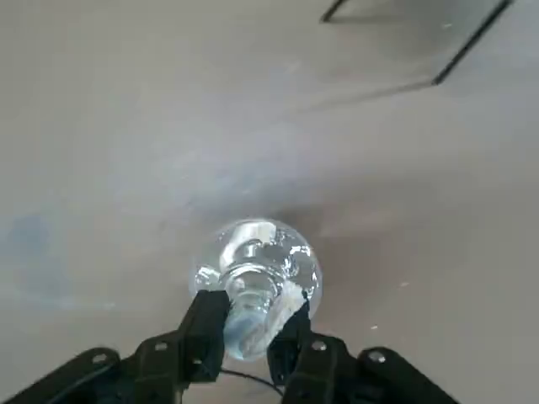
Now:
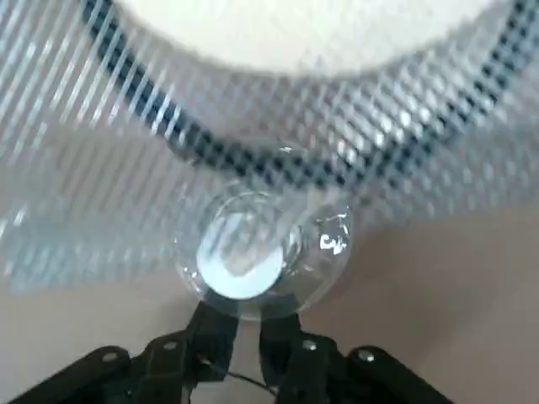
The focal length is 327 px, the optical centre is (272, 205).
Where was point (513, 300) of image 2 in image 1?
[482, 172]
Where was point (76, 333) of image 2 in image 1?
[218, 107]
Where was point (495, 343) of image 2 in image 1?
[464, 194]
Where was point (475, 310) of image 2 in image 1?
[459, 171]
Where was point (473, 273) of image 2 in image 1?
[466, 149]
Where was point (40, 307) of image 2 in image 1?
[201, 83]
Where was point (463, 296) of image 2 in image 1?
[456, 161]
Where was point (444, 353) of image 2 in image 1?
[434, 191]
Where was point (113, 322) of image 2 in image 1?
[244, 108]
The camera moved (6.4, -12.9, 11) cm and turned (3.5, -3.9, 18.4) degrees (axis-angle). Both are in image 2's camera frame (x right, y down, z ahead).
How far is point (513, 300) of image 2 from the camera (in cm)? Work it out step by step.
Same point in image 1: (482, 172)
Lens distortion: small
Without the rotation = (482, 172) rotated by (-3.5, 3.9, -18.4) degrees = (493, 120)
Disparity in y = 120 − 300 = -180 px
Pixels from centre = 120 − 205 = -85 px
Depth = (focal length × move down − pixels from centre × move ahead) ÷ disparity = (327 × (-12.9) − (-85) × 11) ÷ (-180) = (-4218.3 − (-935)) ÷ (-180) = -3283.3 ÷ (-180) = 18.2 cm
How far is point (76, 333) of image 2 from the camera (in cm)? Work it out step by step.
Same point in image 1: (218, 107)
Lens distortion: small
Without the rotation = (218, 107) rotated by (-3.5, 3.9, -18.4) degrees = (217, 147)
Disparity in y = 147 − 333 = -186 px
Pixels from centre = 147 − 205 = -58 px
Depth = (focal length × move down − pixels from centre × move ahead) ÷ disparity = (327 × (-12.9) − (-58) × 11) ÷ (-186) = (-4218.3 − (-638)) ÷ (-186) = -3580.3 ÷ (-186) = 19.2 cm
